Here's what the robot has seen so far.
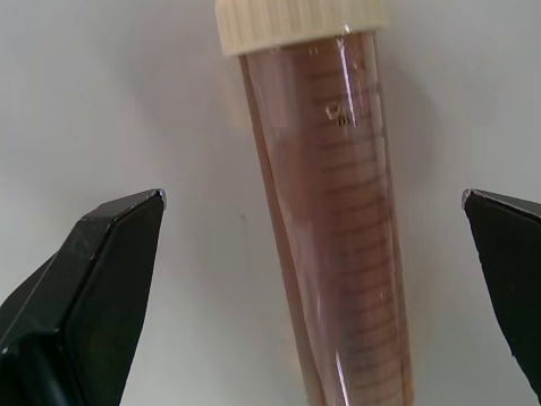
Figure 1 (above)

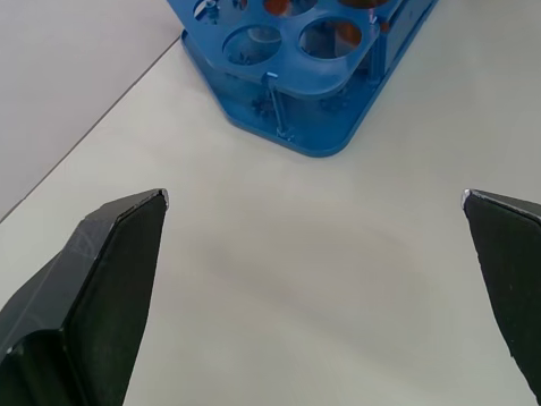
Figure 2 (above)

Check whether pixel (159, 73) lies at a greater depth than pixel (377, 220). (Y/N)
Y
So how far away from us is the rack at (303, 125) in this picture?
That's 234mm.
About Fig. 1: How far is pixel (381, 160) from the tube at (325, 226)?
Roughly 21mm in a straight line.
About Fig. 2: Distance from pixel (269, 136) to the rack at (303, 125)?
I get 20mm.
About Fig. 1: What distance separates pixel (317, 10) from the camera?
That's 90mm.
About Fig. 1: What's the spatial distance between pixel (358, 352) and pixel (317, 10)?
They're about 85mm apart.
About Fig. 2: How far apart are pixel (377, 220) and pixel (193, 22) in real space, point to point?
approx 139mm
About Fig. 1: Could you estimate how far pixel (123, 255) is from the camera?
I'd estimate 76mm.
